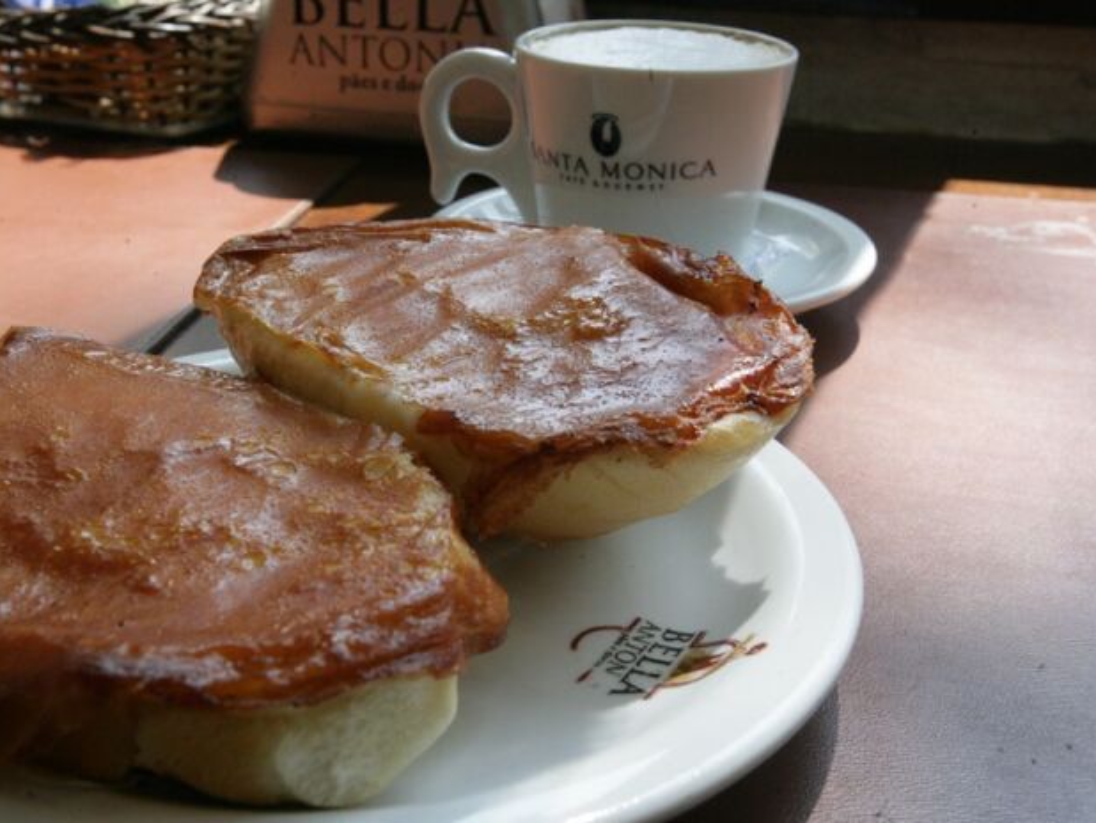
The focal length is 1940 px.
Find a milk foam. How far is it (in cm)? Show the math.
Position in the image: (658, 50)
Edge pixels: (531, 45), (788, 54)
Span in pixels = √((788 - 531)² + (54 - 45)²) = 257 px
Physical span ≈ 8.0 cm
Depth = focal length · physical span / span in pixels = 1940 · 8.0 / 257 = 60.4 cm
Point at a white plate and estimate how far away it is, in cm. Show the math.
Position in the image: (772, 249)
Edge pixels: (435, 213), (875, 263)
Span in pixels = √((875 - 435)² + (263 - 213)²) = 443 px
Physical span ≈ 13.8 cm
Depth = focal length · physical span / span in pixels = 1940 · 13.8 / 443 = 60.4 cm
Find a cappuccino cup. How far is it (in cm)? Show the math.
Position in the image: (623, 126)
Edge pixels: (421, 123), (779, 130)
Span in pixels = √((779 - 421)² + (130 - 123)²) = 358 px
Physical span ≈ 10.7 cm
Depth = focal length · physical span / span in pixels = 1940 · 10.7 / 358 = 58.0 cm
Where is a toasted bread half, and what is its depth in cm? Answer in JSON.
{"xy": [153, 575], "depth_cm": 37.7}
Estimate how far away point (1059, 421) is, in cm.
52.6
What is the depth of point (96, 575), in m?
0.377
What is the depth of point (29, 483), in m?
0.395
